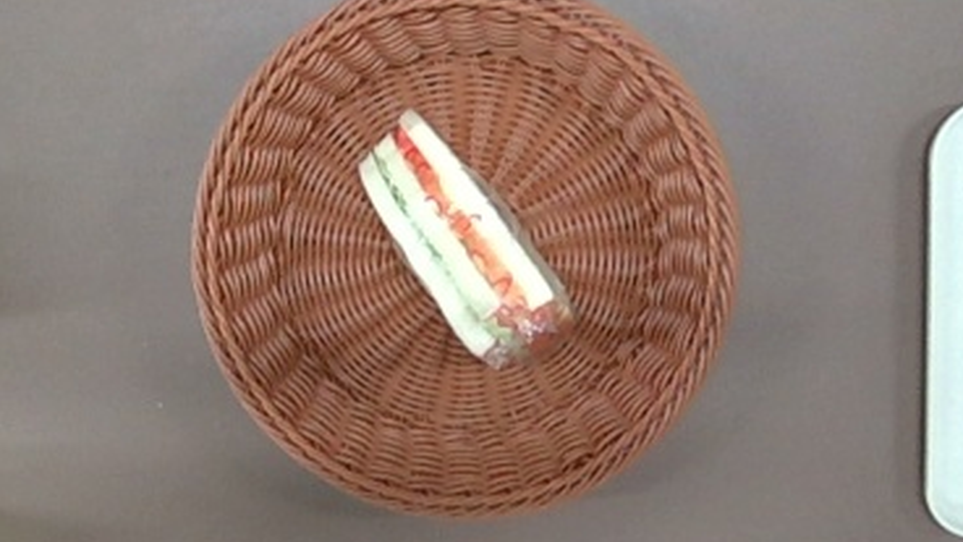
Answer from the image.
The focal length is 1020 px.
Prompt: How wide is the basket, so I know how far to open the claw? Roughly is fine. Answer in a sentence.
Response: I'd estimate 0.29 m.

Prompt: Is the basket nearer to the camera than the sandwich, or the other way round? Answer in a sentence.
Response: It's the sandwich.

